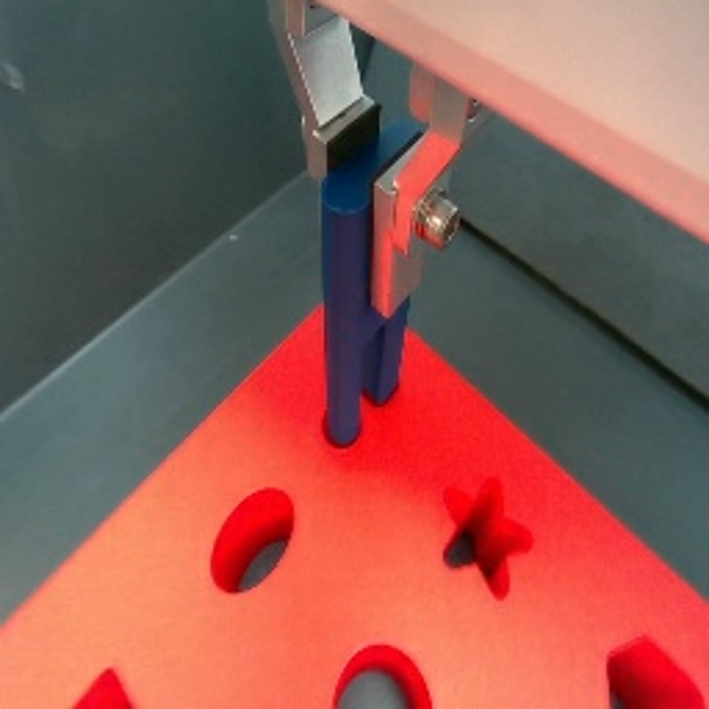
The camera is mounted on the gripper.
[request] Order pixel [67, 505] and pixel [270, 685] by distance to the camera: which is closest? Answer in a sentence.
[reply] Pixel [270, 685] is closer to the camera.
[request] Pixel [45, 40] nearer to the lens than pixel [538, 283]? True or false?
[reply] True
[request] Tell me the distance between the camera and pixel [682, 425]. Tell me briefly.
[reply] Looks like 25.8 centimetres.
